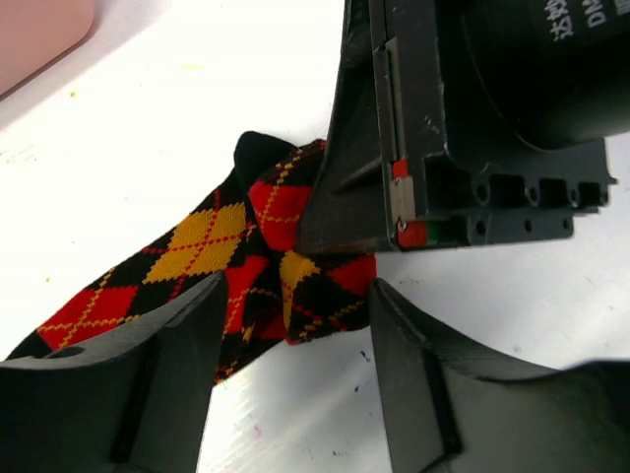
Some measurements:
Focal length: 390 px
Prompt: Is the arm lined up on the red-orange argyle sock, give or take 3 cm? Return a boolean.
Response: true

